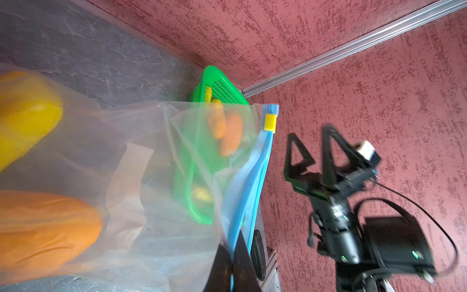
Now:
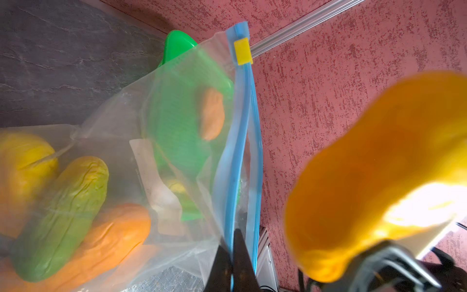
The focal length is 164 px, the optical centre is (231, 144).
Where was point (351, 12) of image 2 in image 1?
[358, 56]
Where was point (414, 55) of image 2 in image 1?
[416, 94]
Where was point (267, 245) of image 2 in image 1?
[275, 269]
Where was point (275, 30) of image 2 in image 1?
[290, 66]
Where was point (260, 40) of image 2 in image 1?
[276, 74]
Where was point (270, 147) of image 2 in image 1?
[281, 168]
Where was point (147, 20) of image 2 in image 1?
[187, 55]
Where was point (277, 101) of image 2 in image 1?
[290, 127]
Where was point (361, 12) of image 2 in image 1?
[366, 56]
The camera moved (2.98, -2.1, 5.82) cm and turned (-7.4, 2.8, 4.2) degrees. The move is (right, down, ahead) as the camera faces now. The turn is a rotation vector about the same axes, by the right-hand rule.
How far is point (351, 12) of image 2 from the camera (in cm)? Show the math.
Match in image 1: (358, 56)
Lens distortion: small, but non-square pixels can throw off triangulation
Depth ~ 52.1 cm
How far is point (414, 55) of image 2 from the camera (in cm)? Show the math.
Match in image 1: (416, 94)
Lens distortion: small, but non-square pixels can throw off triangulation
Depth ~ 46.4 cm
